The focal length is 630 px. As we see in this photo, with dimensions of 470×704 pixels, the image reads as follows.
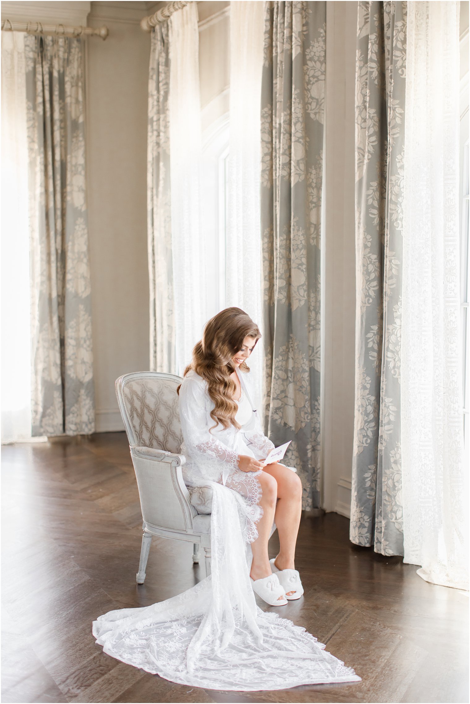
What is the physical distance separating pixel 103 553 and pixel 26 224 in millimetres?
3379

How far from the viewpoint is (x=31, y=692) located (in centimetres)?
204

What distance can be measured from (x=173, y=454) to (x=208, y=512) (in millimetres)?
274

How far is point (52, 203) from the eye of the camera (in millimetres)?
5484

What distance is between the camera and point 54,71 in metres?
5.41

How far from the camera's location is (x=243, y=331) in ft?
8.63

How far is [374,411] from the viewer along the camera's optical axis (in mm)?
3125

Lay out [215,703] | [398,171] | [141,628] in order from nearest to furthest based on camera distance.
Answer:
[215,703] < [141,628] < [398,171]

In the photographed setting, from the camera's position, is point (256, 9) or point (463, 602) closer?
point (463, 602)

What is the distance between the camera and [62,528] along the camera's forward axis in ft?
11.5

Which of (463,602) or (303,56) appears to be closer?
(463,602)

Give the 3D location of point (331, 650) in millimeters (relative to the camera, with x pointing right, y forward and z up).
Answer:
(344, 2244, -1058)

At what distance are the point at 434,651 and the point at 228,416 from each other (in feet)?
3.75

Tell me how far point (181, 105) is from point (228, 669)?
160 inches

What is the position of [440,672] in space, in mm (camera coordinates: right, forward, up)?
(687, 2113, -1072)

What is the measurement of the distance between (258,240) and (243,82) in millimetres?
1060

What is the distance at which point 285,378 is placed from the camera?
3.76m

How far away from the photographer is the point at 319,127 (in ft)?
11.9

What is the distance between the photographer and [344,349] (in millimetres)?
3643

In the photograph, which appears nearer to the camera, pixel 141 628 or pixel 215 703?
pixel 215 703

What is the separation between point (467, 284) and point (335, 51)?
1.60 m

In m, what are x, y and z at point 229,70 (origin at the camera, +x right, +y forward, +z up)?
(-0.04, 4.50, 2.00)

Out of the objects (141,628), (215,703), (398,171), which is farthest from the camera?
(398,171)
